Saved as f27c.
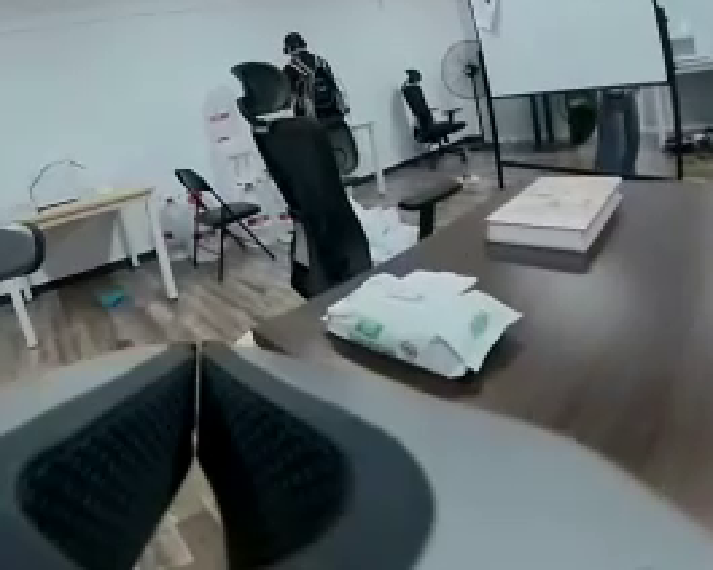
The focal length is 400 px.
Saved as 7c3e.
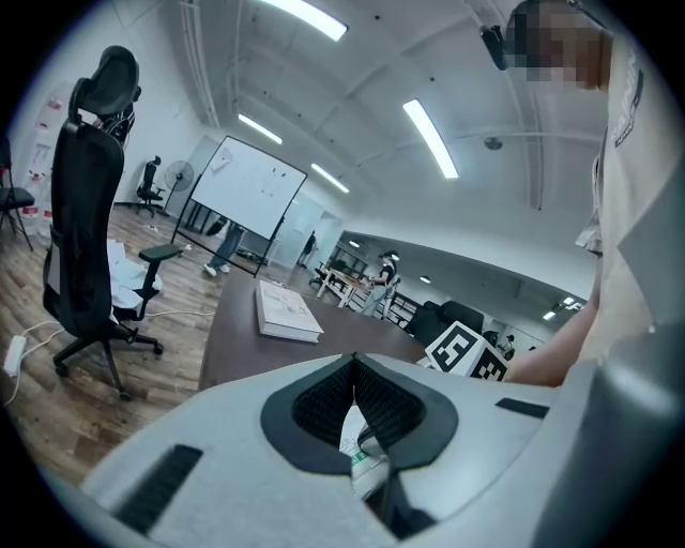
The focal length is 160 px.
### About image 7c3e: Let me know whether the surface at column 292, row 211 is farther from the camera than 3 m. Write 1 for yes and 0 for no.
1

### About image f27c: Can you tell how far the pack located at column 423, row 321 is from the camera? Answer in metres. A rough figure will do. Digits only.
0.5

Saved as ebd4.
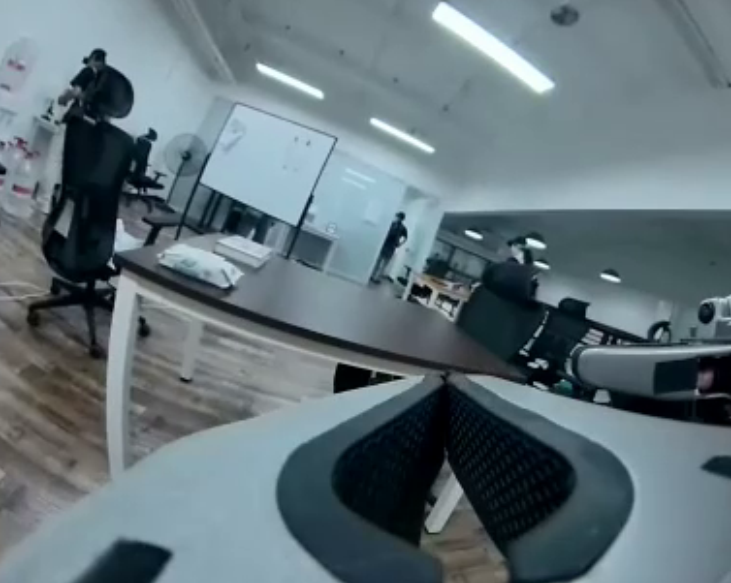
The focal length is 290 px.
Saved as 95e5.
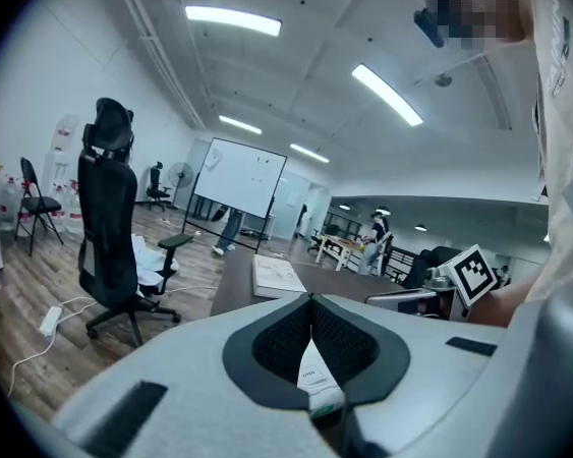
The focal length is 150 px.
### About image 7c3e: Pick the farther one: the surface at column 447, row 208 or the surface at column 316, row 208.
surface at column 316, row 208

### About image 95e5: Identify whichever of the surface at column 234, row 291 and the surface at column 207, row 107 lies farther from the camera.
surface at column 207, row 107

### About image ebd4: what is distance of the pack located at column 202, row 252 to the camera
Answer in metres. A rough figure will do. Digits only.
0.8

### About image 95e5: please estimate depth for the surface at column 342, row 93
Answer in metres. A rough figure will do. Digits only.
2.3

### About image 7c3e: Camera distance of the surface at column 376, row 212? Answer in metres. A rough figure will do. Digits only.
4.8

